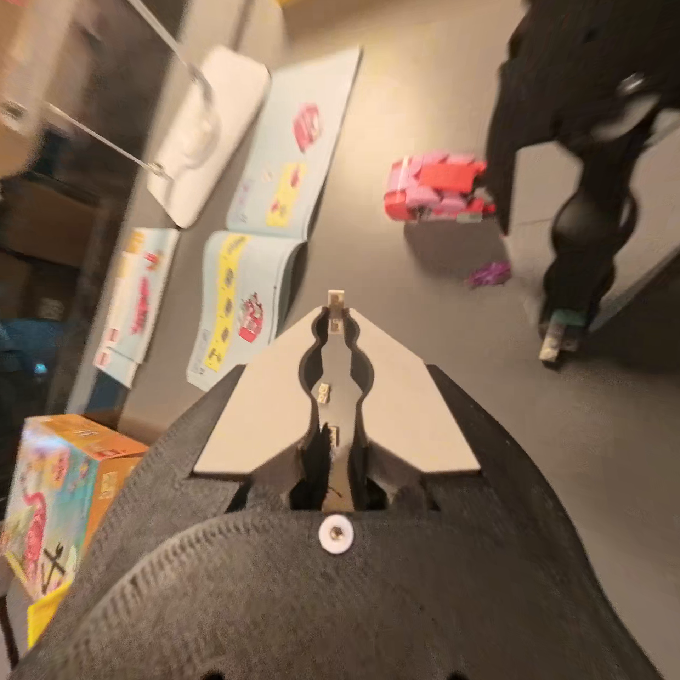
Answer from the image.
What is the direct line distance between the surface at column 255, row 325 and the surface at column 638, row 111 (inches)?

12

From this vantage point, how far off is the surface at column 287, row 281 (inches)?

11

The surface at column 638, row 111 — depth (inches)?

5

